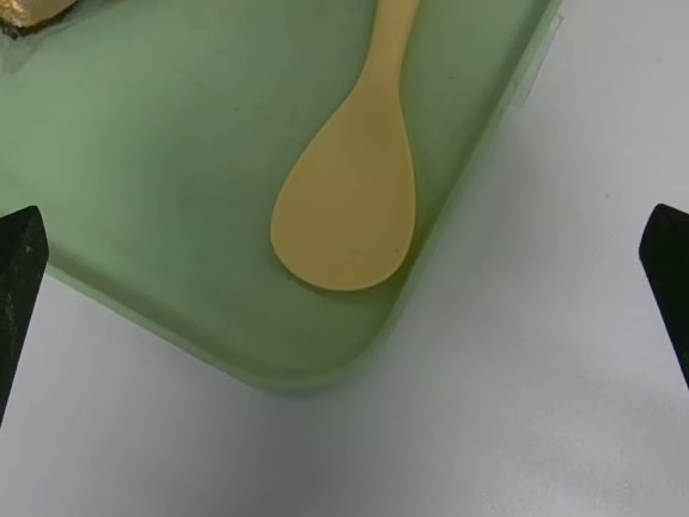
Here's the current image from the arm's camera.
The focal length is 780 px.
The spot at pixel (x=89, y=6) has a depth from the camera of 250 mm.
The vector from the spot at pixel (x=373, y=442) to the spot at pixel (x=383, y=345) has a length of 29 mm.
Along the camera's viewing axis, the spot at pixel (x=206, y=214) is 242 mm out.
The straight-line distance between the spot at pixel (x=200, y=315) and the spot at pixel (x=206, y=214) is 32 mm.
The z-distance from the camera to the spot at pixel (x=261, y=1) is 247 mm.
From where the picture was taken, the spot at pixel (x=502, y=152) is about 240 mm away.
